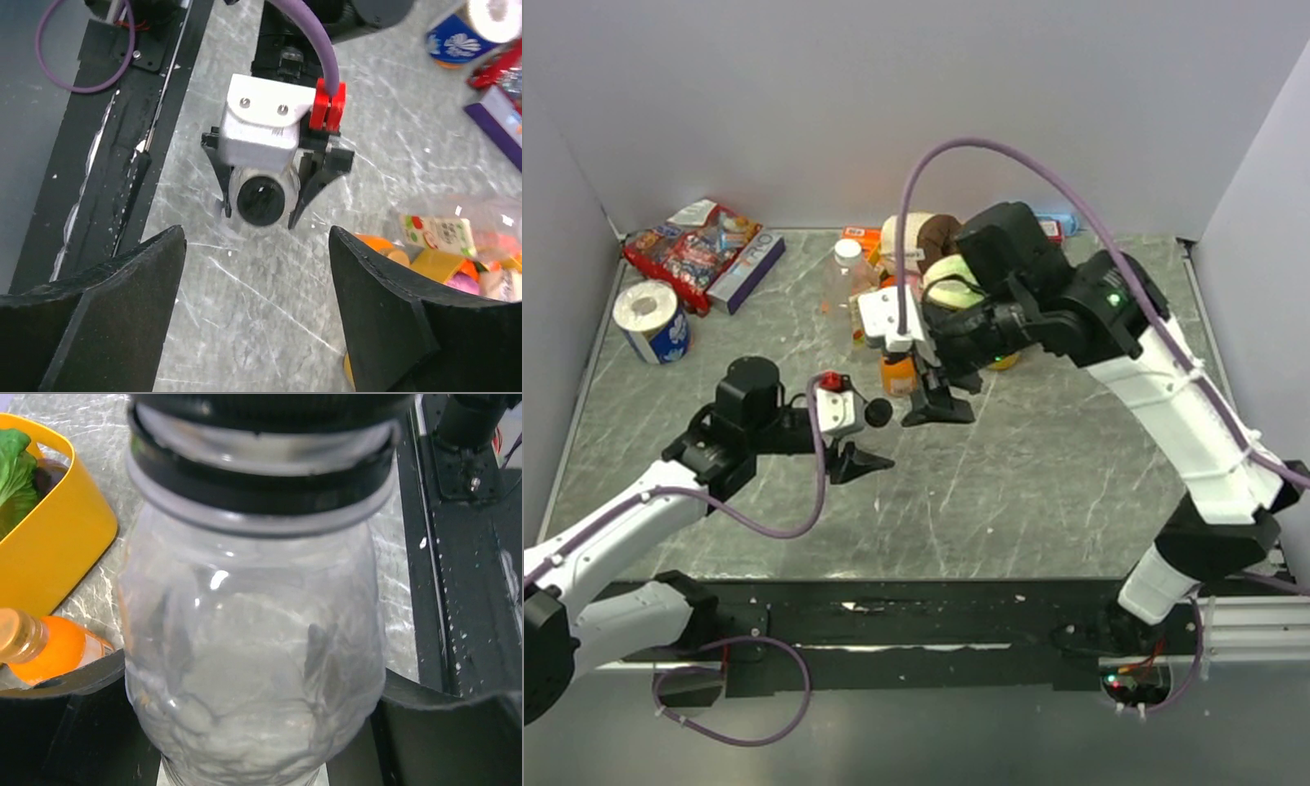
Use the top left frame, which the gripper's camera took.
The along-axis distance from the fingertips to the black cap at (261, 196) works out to 4.3 centimeters.
